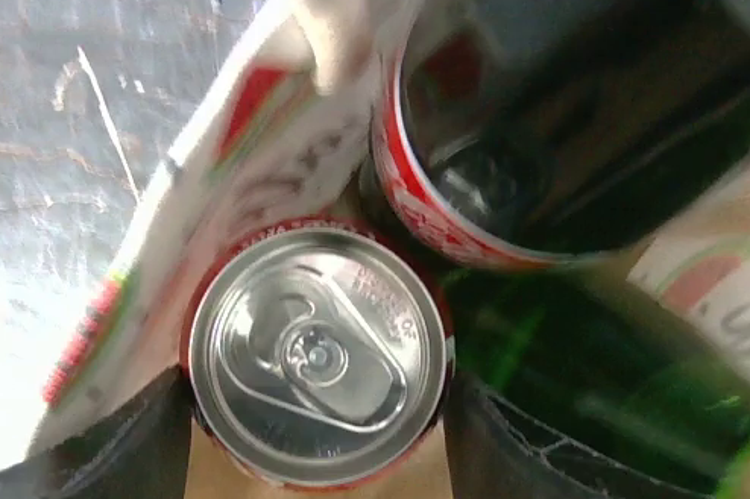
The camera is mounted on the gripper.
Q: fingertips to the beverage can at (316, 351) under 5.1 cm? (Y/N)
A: Y
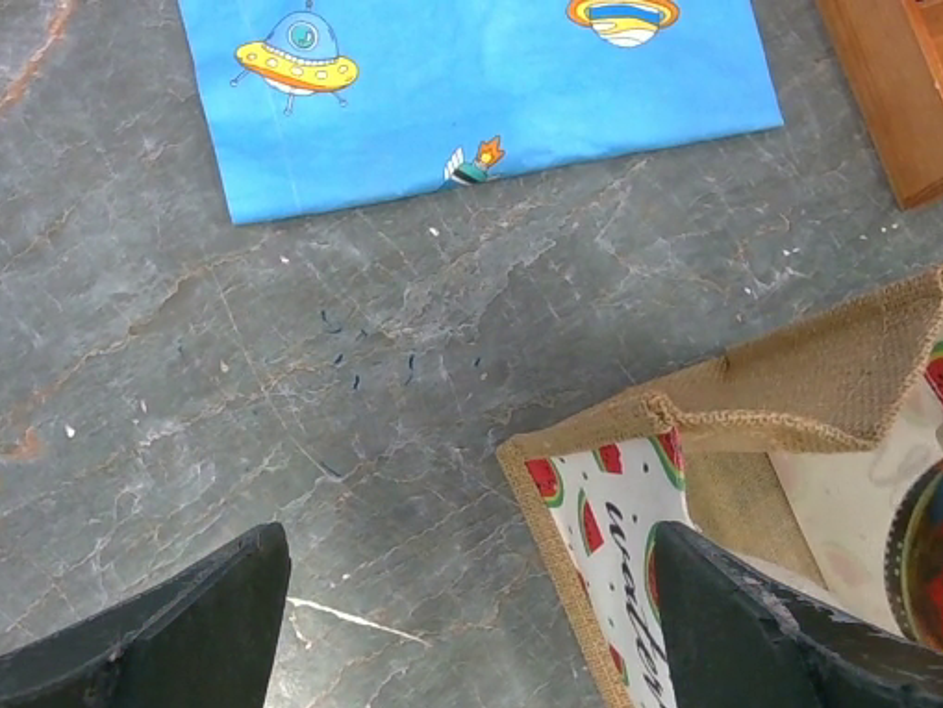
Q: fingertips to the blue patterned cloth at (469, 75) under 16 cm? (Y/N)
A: N
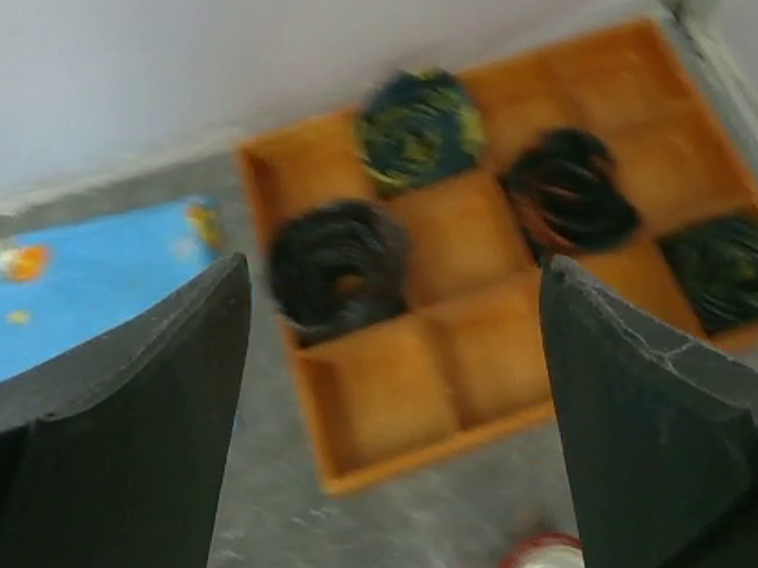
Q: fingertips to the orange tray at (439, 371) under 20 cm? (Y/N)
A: N
